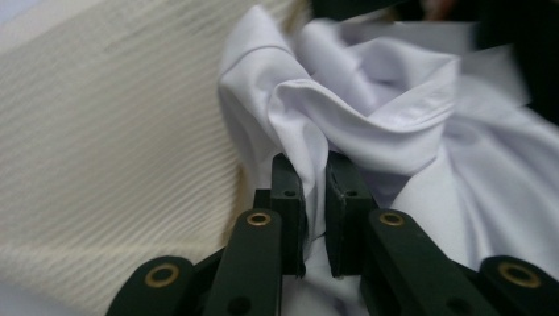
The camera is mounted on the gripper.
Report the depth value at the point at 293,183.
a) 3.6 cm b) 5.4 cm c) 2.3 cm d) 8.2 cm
d) 8.2 cm
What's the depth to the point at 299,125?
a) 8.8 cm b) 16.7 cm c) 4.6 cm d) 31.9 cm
a) 8.8 cm
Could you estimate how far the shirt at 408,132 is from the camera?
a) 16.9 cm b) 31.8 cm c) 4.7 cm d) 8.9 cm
d) 8.9 cm
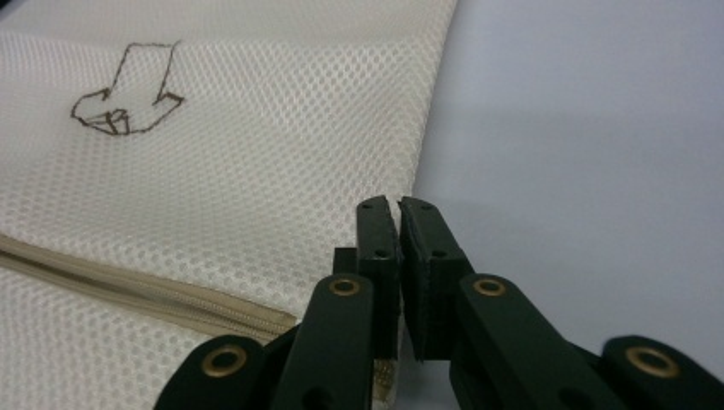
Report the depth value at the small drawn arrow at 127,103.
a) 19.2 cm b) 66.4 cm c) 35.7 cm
a) 19.2 cm
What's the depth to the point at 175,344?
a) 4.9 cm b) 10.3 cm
b) 10.3 cm
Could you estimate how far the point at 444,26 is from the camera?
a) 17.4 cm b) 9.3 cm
a) 17.4 cm
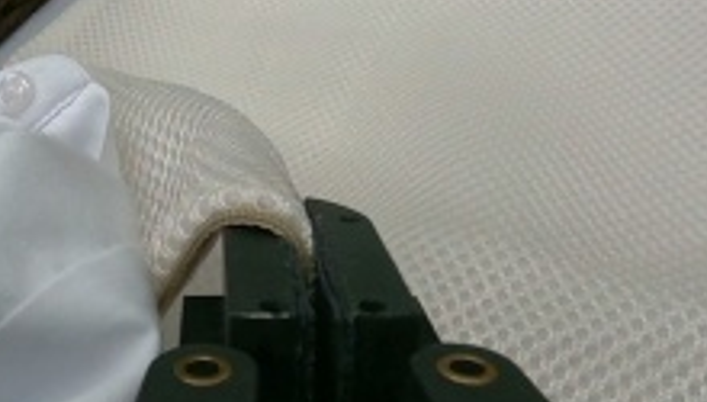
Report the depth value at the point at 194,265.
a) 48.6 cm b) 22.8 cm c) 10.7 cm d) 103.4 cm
c) 10.7 cm
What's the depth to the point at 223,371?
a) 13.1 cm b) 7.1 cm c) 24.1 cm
b) 7.1 cm
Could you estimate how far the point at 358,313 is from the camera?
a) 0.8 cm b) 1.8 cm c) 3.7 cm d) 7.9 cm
d) 7.9 cm
